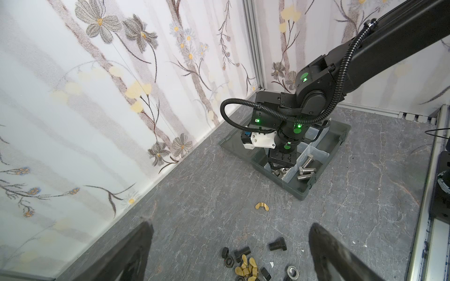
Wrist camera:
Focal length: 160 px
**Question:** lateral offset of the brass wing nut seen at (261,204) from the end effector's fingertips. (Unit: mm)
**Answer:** 97 mm to the right

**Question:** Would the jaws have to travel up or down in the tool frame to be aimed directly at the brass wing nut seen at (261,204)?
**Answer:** down

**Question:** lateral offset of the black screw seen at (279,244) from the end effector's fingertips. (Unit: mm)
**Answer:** 122 mm to the right

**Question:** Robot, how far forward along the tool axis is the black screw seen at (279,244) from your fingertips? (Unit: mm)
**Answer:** 171 mm

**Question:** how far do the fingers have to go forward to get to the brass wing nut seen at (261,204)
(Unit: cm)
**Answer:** 27.1 cm

